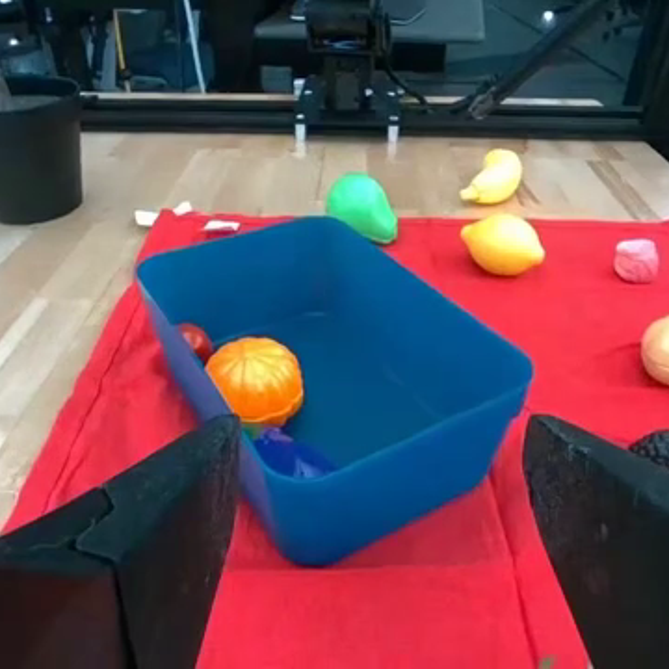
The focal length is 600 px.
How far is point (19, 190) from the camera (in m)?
0.487
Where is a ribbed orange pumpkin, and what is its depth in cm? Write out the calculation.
Location: (255, 372)
Endpoints: (235, 340), (286, 419)
Apparent size = sqrt((286 - 235)^2 + (419 - 340)^2) = 94 px
Actual size: about 4.9 cm
Distance = focal length * actual size / apparent size = 600 * 4.9 / 94 = 31.3 cm
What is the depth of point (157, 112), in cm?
71.8
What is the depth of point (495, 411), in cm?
23.2
